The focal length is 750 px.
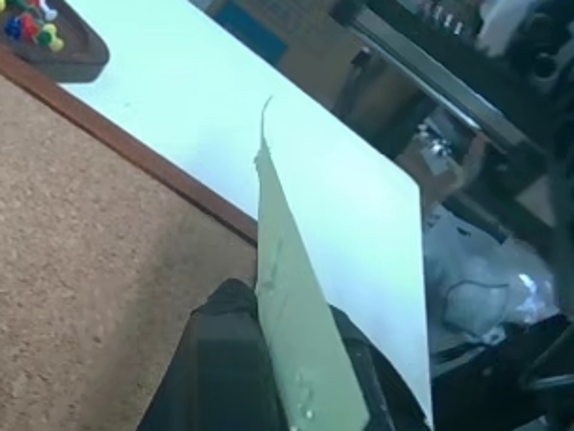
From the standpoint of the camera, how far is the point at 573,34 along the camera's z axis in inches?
5.80

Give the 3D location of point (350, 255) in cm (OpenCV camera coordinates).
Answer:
(3.6, 2.4, 43.9)

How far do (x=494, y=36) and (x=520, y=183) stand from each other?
29mm

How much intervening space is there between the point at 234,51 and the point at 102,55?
0.230 meters

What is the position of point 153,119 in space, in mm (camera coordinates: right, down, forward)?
(-70, -50, 383)

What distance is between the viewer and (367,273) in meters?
0.437

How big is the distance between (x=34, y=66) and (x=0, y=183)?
10.8 cm

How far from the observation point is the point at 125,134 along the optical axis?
316 mm

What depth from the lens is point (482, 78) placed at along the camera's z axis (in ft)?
0.478

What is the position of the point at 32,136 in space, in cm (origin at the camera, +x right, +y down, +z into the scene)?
(-9.4, -2.9, 26.6)

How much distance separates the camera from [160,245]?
27.0 centimetres

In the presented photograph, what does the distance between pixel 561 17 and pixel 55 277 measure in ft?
0.487

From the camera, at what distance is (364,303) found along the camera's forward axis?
1.300 ft

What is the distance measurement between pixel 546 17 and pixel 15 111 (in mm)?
195

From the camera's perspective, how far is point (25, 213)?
228 mm

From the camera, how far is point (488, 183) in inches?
6.20

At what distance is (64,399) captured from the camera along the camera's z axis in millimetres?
181

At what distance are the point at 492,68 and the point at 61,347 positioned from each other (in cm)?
12.7
